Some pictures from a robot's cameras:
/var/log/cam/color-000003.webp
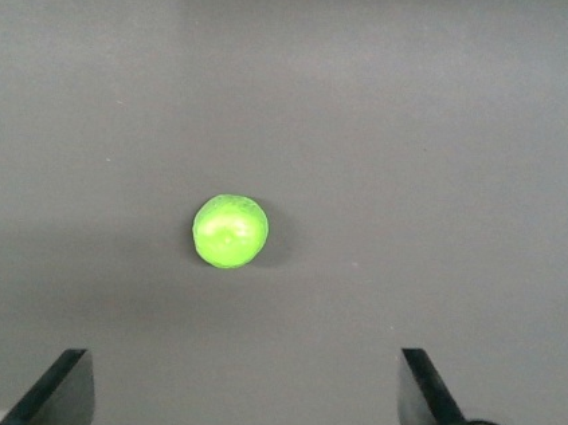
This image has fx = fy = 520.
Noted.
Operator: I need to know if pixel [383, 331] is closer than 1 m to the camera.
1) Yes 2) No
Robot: 1
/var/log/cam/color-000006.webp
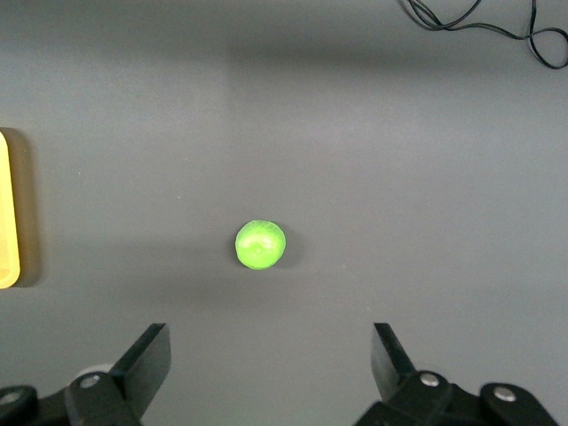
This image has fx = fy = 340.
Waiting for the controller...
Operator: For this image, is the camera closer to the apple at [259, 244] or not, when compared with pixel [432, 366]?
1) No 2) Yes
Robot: 2
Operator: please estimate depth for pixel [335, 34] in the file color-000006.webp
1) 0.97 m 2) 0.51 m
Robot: 2
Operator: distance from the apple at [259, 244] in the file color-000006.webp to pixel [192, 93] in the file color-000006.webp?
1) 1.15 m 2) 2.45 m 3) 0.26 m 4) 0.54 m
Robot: 3
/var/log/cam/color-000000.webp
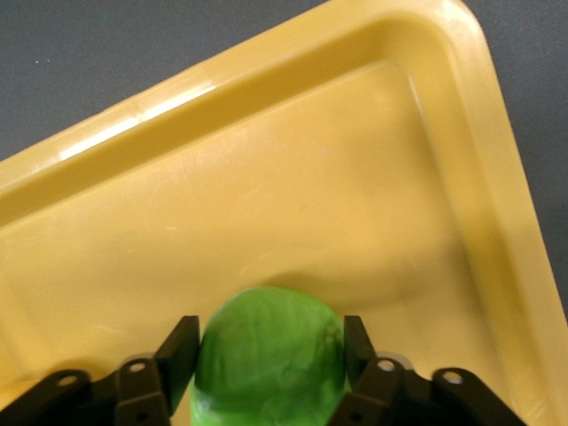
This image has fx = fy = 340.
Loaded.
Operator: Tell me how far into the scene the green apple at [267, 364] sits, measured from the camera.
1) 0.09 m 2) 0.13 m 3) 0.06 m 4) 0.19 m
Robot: 2
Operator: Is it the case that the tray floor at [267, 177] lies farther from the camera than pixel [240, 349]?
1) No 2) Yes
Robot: 2
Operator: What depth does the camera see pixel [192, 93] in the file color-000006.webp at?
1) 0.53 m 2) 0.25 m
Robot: 1
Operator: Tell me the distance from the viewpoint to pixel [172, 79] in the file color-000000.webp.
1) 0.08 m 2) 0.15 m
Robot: 2
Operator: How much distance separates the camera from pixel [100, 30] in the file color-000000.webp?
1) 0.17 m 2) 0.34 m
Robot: 1
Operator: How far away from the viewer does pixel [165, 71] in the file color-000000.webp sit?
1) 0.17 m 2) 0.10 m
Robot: 1
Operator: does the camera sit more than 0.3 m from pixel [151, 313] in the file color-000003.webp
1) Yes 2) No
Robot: 1
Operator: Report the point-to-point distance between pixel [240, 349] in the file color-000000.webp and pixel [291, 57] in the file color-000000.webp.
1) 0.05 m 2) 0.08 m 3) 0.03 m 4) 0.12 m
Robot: 4
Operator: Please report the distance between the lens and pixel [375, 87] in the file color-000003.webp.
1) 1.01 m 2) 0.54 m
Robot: 2
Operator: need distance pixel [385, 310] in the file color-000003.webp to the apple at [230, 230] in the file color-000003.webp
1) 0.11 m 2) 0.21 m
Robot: 2
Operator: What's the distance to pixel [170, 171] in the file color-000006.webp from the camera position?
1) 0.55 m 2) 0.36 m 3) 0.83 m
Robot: 1
